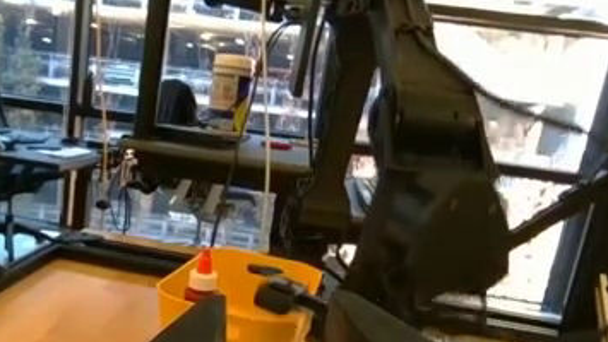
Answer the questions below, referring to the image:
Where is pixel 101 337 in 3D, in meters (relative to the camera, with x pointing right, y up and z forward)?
(-0.211, -0.175, 0.546)

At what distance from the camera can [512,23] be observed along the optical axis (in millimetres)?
3011

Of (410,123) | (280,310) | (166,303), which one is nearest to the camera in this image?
(410,123)

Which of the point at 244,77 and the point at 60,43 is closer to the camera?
the point at 244,77

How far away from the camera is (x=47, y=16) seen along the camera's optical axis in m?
3.122

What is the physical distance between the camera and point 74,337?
53.4 cm

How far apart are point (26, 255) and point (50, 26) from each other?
2.846 meters

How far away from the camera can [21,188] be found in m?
2.602

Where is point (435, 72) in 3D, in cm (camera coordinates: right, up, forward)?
(9.7, 7.3, 44.6)

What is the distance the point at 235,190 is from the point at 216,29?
78.91 inches

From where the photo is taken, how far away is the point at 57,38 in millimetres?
3137

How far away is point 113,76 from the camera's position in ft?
10.151

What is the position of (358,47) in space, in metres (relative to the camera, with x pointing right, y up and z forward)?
(0.056, 0.132, 0.626)

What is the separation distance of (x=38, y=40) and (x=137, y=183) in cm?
244.9

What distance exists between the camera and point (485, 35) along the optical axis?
301.5cm

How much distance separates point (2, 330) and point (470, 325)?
1.891 feet

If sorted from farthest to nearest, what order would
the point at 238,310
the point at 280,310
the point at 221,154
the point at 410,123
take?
the point at 221,154, the point at 238,310, the point at 280,310, the point at 410,123

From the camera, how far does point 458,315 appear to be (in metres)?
0.766

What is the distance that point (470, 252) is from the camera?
0.363 m

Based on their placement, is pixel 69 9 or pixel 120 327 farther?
pixel 69 9

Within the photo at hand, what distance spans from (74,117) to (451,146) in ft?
10.147

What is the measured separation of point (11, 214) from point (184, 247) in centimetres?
238.8

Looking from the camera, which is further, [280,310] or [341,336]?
[280,310]
